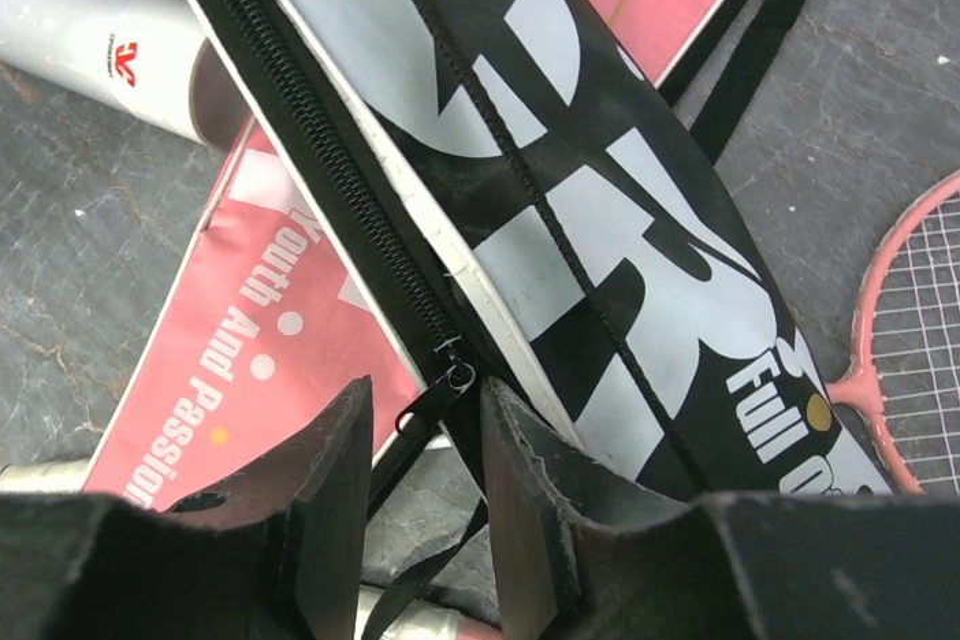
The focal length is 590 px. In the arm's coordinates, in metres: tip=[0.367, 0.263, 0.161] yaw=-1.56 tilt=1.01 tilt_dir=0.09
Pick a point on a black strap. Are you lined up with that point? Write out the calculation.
Black strap: pixel (409, 584)
Going straight down, the gripper lands at: (427, 389)
Error right in the image ~ -0.027 m
Error up in the image ~ -0.090 m
Image right, in the arm's axes = (cos(yaw), sin(yaw)) = (cos(-1.56), sin(-1.56)) = (0.011, -1.000)
Image up, in the arm's axes = (-sin(yaw), cos(yaw)) = (1.000, 0.011)
Move = error right * image right + error up * image up = -0.027 * (0.011, -1.000) + (-0.090) * (1.000, 0.011) = (-0.090, 0.026) m
Target = tip + move = (0.367, 0.263) + (-0.090, 0.026) = (0.277, 0.289) m
Distance to move = sqrt((-0.090)**2 + 0.026**2) = 0.094 m
Lined up (within 0.02 m)? 0.094 >= 0.02, so no
